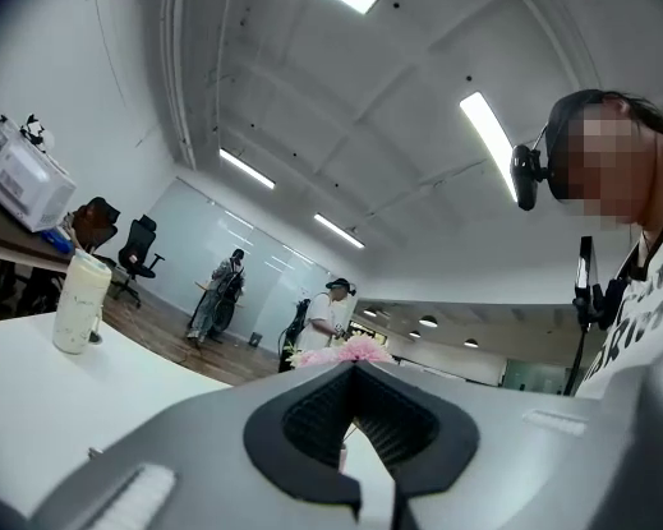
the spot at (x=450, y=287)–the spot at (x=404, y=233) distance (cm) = 176
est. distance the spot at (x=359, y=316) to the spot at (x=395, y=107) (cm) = 510
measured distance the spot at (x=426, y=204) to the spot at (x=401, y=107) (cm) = 178
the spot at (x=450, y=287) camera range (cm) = 313
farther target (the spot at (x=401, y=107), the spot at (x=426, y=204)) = spot at (x=426, y=204)
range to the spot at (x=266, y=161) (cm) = 393
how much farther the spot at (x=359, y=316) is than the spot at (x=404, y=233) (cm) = 130
